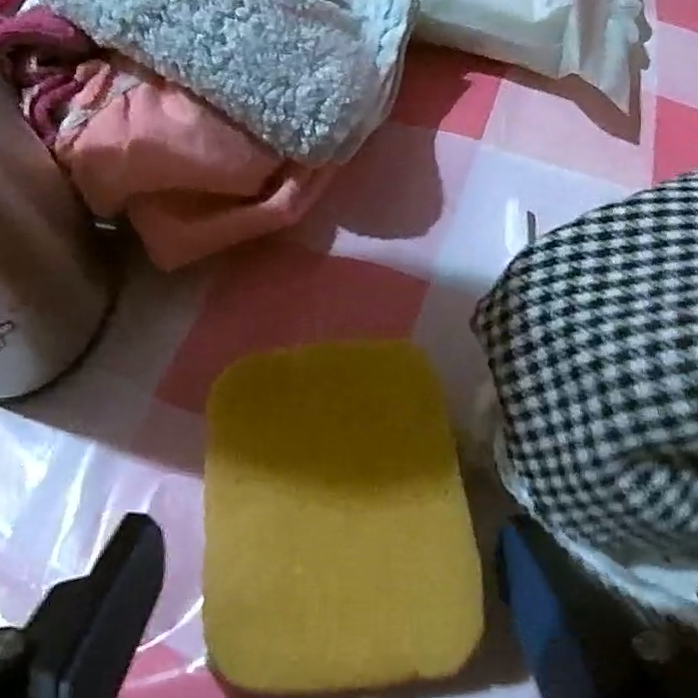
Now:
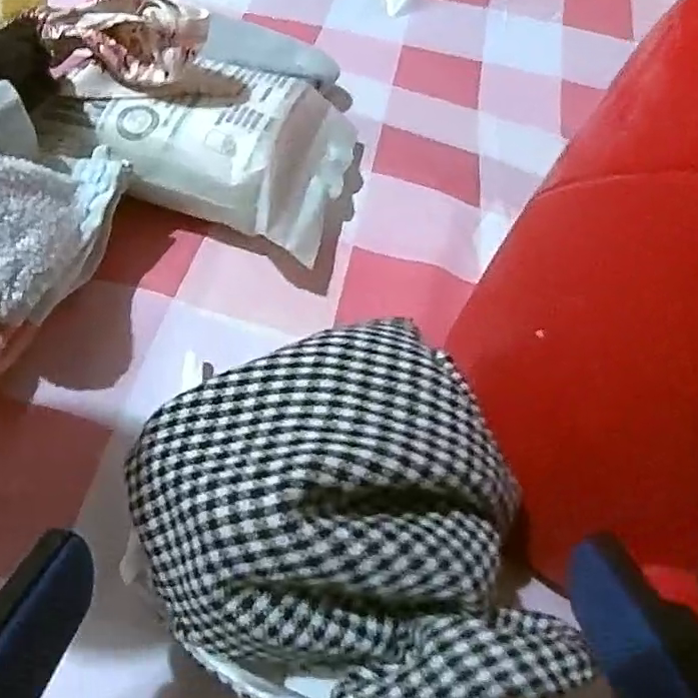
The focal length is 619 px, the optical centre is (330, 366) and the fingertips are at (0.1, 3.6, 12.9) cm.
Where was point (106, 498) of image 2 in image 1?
[428, 358]
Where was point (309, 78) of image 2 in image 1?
out of view
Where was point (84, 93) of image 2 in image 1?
out of view
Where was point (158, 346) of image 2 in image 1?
[471, 193]
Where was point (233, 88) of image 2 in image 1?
out of view
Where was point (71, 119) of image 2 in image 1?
out of view
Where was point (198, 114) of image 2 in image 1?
out of view
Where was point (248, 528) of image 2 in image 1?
[673, 385]
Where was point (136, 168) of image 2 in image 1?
[423, 4]
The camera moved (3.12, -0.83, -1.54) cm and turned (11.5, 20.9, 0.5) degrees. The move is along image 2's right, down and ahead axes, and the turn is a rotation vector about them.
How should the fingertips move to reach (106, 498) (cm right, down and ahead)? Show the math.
Match in image 1: (428, 358)
Lens distortion: too large to triangulate
Depth by eye: about 16.1 cm
Right of the camera: about -6.2 cm
Down from the camera: about 3.7 cm
From the fingertips = (right, down, depth) - fingertips = (-6.2, 3.7, 16.1) - (0.1, 3.6, 12.9) = (-6.3, 0.1, 3.2) cm
Between the fingers? no
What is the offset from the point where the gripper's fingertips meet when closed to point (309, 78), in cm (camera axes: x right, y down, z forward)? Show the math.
Match in image 1: out of view, so can't triangulate
Depth by eye: about 28.6 cm
Right of the camera: about -1.0 cm
Down from the camera: about -14.4 cm
From the fingertips = (right, down, depth) - fingertips = (-1.0, -14.4, 28.6) - (0.1, 3.6, 12.9) = (-1.1, -18.0, 15.7) cm
Between the fingers? no
